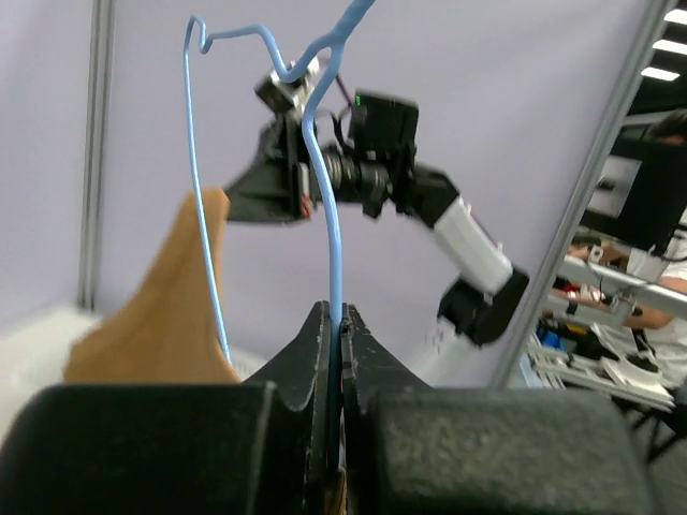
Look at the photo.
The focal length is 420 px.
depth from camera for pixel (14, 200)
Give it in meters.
0.816

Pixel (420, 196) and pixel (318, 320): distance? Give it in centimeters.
38.5

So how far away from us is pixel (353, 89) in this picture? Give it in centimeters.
81.9

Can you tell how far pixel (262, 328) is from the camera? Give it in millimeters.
1019

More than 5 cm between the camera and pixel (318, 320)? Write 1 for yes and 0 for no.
1

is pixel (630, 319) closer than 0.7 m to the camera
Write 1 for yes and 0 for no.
0

